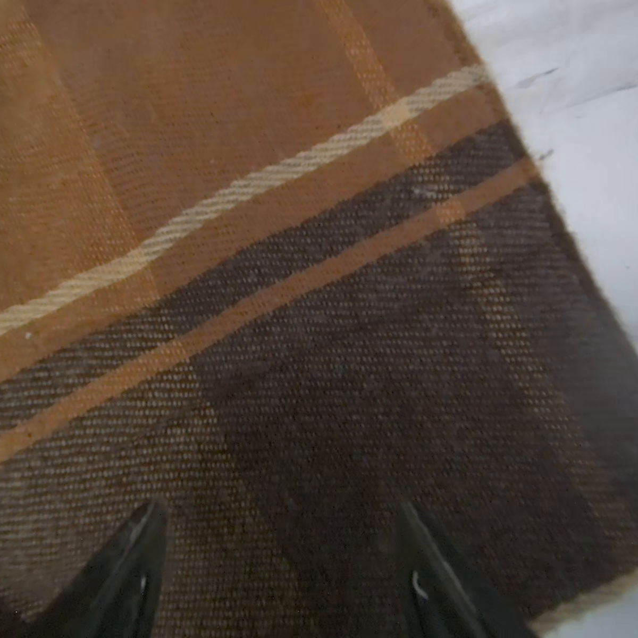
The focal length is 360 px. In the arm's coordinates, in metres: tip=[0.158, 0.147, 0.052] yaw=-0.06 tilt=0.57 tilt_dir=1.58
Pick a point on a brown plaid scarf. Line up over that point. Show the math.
Brown plaid scarf: at (182, 255)
Where the gripper would land: (287, 503)
Gap right in the picture ≈ -0.033 m
Gap up in the picture ≈ 0.070 m
Picture right, in the arm's axes = (cos(yaw), sin(yaw)) = (cos(-0.06), sin(-0.06)) = (0.998, -0.060)
Picture up, in the arm's axes = (-sin(yaw), cos(yaw)) = (0.060, 0.998)
Move = gap right × picture right + gap up × picture up = -0.033 × (0.998, -0.060) + 0.070 × (0.060, 0.998) = (-0.029, 0.072) m
Goal = tip + move = (0.158, 0.147) + (-0.029, 0.072) = (0.129, 0.219) m
Length of the move = √((-0.029)² + 0.072²) = 0.078 m
Lined up already (within 0.02 m)? 0.078 ≥ 0.02, so no
